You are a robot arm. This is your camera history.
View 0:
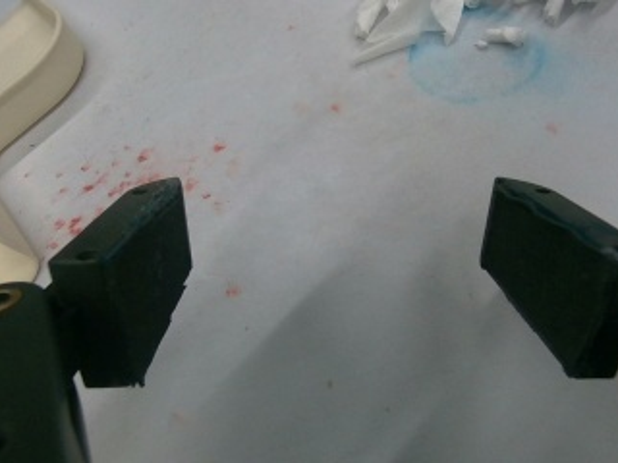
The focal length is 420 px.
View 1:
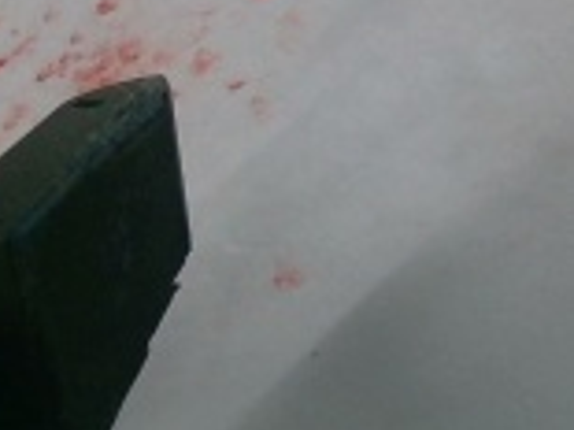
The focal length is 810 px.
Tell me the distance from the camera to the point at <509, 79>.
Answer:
125 millimetres.
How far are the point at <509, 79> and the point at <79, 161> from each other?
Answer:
70 millimetres.
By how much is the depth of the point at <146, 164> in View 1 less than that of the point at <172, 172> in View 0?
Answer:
61 millimetres.
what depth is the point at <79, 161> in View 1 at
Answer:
86 millimetres.
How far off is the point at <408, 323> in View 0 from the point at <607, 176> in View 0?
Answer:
71 millimetres.
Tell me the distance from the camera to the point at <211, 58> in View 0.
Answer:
183 millimetres.
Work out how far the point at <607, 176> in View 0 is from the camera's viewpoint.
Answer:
117 millimetres.
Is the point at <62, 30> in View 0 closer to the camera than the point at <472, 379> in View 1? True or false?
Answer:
False.
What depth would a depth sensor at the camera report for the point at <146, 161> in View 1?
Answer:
97 millimetres.
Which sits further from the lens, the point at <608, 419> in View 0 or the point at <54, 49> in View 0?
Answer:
The point at <54, 49> in View 0.
